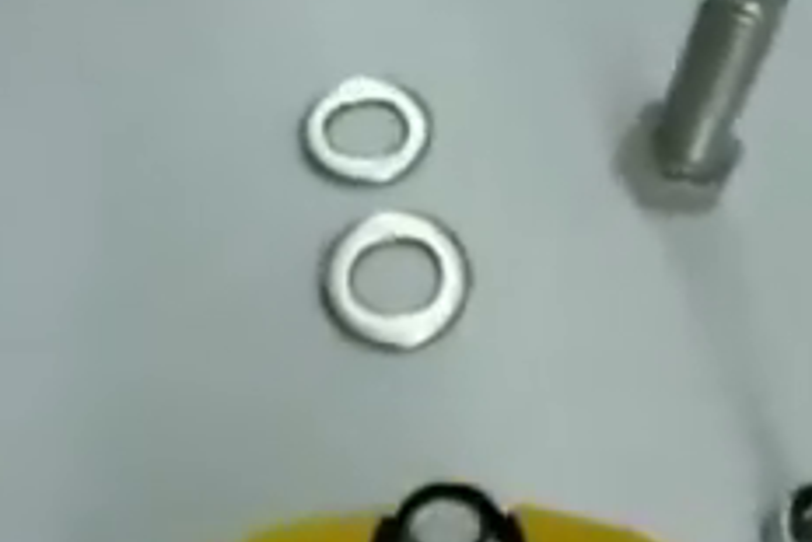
The width of the small washer at pixel <369, 173> is 3.3 cm.
